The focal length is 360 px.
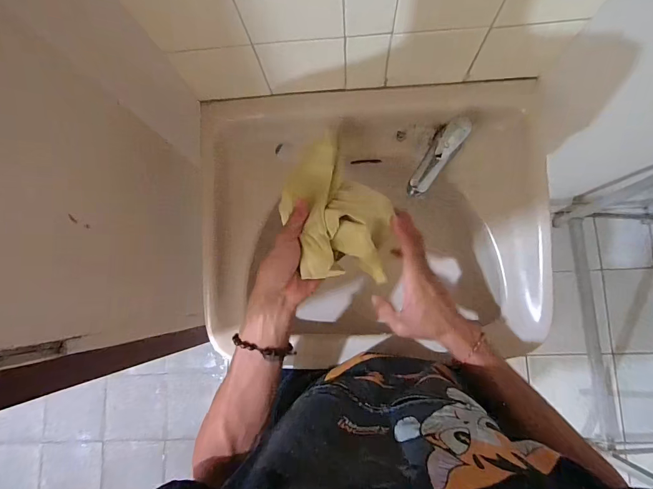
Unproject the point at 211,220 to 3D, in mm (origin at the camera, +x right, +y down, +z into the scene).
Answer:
(-169, -35, 532)

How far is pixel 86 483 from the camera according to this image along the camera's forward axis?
1.617 m

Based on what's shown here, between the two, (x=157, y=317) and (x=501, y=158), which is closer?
(x=501, y=158)

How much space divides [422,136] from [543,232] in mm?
221

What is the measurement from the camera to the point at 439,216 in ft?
2.095

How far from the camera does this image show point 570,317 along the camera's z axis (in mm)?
1367

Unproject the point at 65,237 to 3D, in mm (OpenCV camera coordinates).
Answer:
(-347, -10, 481)

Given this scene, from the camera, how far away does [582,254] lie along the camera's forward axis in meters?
1.304

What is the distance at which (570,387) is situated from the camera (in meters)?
1.323

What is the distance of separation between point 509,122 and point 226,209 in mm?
434

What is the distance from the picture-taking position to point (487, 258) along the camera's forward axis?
553mm

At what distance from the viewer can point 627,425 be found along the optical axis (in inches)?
54.36

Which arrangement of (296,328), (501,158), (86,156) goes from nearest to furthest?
(86,156)
(501,158)
(296,328)

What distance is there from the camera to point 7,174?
39.7 cm

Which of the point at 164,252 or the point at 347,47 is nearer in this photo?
the point at 347,47

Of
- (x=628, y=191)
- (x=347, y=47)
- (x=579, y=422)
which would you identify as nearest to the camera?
(x=347, y=47)

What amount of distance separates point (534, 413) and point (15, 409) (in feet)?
6.538

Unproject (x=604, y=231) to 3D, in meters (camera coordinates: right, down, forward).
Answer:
(1.055, -0.049, 1.371)

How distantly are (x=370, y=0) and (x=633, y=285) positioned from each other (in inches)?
61.28

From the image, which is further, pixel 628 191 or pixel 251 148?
pixel 628 191

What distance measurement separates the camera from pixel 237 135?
562 millimetres

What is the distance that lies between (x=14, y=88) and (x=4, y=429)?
1861mm

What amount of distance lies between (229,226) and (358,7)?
33.6 centimetres
